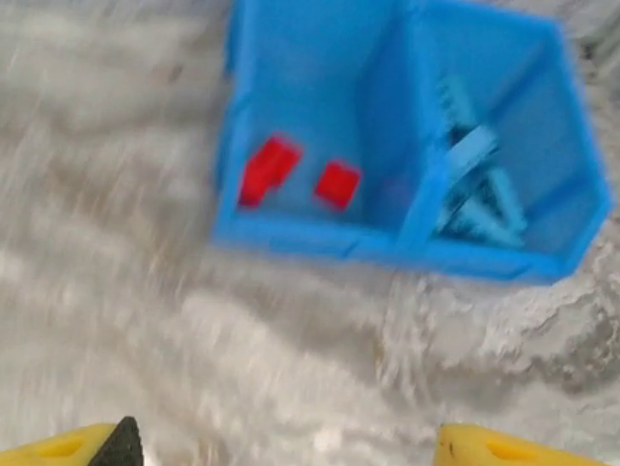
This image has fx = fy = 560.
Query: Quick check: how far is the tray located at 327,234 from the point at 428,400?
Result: roughly 6.2 in
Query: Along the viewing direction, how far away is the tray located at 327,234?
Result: Approximately 16.7 in.
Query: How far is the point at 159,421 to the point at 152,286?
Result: I get 4.0 in.
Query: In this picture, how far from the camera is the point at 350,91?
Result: Roughly 22.6 in from the viewpoint.
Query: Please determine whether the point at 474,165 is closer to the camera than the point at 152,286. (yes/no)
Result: No.
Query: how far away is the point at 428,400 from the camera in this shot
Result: I'd estimate 17.6 in.
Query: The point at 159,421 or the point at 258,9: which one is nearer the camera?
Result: The point at 159,421 is closer to the camera.
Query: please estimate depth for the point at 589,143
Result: I'd say 18.7 in.
